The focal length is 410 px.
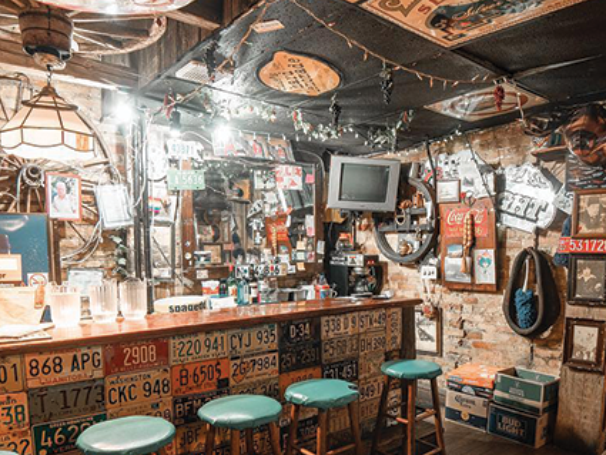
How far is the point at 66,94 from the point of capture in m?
4.12

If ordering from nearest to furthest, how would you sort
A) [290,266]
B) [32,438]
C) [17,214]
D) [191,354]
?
[32,438], [191,354], [17,214], [290,266]

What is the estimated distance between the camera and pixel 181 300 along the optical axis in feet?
13.1

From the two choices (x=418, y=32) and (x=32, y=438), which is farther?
(x=418, y=32)

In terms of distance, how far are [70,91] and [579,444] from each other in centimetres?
547

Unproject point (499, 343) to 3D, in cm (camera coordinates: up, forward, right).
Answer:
(-123, 415, 209)

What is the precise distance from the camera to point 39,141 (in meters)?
2.84

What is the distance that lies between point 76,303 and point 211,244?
3.09m

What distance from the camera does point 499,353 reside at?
13.6ft

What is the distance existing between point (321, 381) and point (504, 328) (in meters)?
2.68

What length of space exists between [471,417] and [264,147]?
373 centimetres

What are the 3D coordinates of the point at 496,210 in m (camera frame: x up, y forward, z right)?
(0.16, 4.23, 2.05)

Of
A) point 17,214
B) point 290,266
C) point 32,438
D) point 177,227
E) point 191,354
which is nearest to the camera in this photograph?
point 32,438

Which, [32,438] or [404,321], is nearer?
[32,438]

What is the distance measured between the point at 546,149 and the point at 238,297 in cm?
355

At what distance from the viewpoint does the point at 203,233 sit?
5.44 meters

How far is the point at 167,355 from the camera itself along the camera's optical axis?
2275 millimetres

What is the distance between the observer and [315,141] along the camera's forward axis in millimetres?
5597

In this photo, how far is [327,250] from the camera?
19.6 feet

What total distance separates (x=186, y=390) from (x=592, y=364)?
123 inches

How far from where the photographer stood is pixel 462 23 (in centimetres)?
229

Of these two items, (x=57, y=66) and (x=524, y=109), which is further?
(x=524, y=109)

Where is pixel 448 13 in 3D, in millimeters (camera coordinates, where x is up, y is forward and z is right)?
(1105, 2204, 773)
